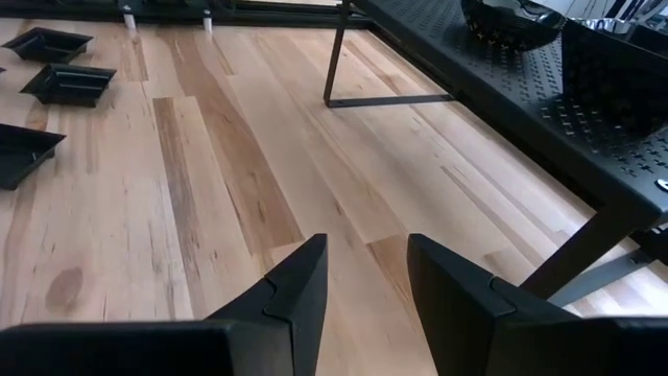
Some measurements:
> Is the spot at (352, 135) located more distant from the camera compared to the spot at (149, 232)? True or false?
True.
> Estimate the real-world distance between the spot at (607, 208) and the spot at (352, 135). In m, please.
approx 0.267 metres
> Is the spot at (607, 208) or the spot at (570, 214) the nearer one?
The spot at (607, 208).
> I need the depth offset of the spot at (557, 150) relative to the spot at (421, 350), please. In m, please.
Just about -0.044 metres.
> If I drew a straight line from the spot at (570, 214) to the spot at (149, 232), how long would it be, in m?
Just about 0.397 metres.
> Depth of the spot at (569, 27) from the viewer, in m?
0.198 metres.
